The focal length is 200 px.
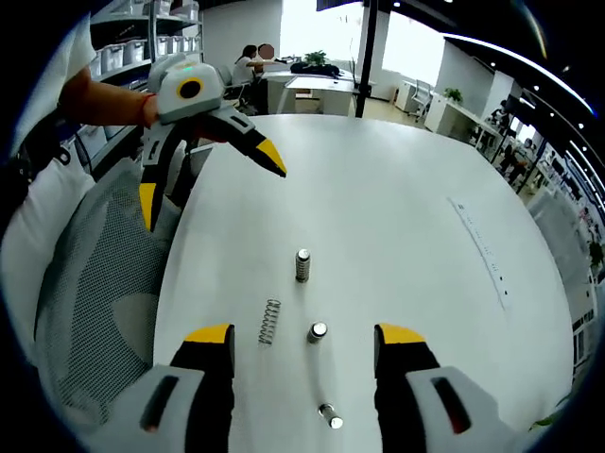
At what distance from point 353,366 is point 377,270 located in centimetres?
13.5

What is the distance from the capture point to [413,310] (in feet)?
0.745

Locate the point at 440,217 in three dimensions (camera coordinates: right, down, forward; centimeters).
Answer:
(27.7, -3.5, 34.0)

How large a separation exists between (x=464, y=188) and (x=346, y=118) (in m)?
0.468

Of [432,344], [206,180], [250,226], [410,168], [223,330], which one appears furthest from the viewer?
[410,168]

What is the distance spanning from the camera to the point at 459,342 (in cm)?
19.0

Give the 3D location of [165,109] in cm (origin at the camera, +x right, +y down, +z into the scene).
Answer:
(-14.9, -13.4, 14.1)

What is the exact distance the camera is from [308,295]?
238 mm

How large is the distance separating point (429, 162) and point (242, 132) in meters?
0.530

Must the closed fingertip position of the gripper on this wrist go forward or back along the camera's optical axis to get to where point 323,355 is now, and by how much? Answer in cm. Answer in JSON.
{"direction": "forward", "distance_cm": 6.8}

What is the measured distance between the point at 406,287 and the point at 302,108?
10.691 ft

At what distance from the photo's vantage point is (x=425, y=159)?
49.2 cm

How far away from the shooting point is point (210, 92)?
0.158 metres

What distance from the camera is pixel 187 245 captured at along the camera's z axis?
27.0 centimetres

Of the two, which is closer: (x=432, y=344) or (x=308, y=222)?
(x=432, y=344)

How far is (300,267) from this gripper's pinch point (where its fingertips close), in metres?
0.099

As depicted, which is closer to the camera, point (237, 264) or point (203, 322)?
point (203, 322)

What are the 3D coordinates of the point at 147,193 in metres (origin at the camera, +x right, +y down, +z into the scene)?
(-0.155, -0.040, 0.148)

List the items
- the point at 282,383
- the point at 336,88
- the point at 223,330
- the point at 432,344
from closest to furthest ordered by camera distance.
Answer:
the point at 223,330
the point at 282,383
the point at 432,344
the point at 336,88

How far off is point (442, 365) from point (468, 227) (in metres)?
0.299

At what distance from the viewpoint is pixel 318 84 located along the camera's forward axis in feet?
2.241

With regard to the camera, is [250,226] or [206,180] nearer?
[250,226]

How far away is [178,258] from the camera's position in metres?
0.256

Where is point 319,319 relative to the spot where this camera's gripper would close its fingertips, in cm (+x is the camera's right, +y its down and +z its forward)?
(1.3, 3.9, 9.5)

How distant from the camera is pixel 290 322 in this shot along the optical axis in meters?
0.216

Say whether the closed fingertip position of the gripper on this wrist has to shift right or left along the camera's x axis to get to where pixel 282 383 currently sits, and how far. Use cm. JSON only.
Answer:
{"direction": "left", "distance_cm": 2.9}

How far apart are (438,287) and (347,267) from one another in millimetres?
149
